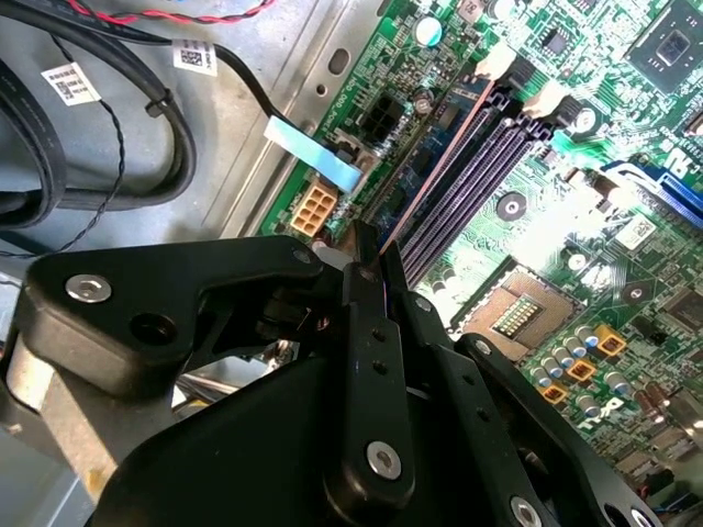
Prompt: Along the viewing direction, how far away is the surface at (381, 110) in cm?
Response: 14.7 cm

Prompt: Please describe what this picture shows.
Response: A black robotic gripper is positioned over a green circuit board with memory slots and many electronic components, beside a grey metal surface with black cables.

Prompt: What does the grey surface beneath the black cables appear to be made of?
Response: It appears to be made of metal.

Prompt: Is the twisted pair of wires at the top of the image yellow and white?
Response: No, the twisted wires at the top are red and black.

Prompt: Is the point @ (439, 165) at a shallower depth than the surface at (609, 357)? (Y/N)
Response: Y

